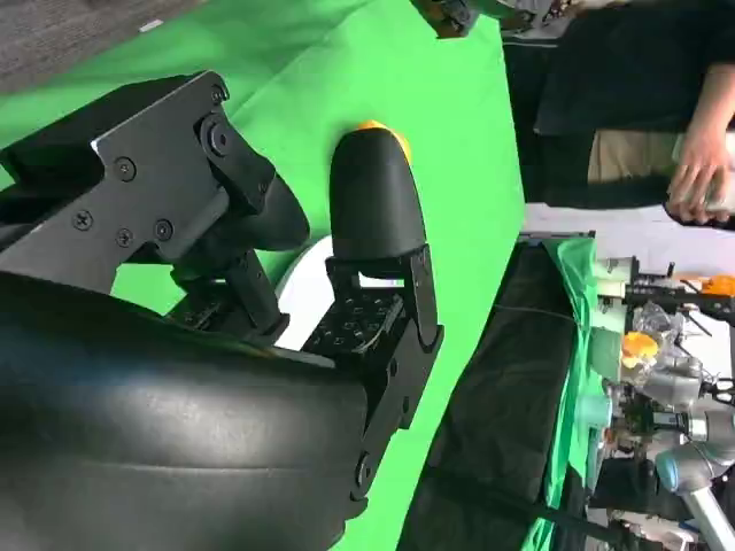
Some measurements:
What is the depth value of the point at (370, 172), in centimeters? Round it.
about 13cm
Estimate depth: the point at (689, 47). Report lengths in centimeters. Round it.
about 82cm
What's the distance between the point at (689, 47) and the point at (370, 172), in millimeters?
about 993mm
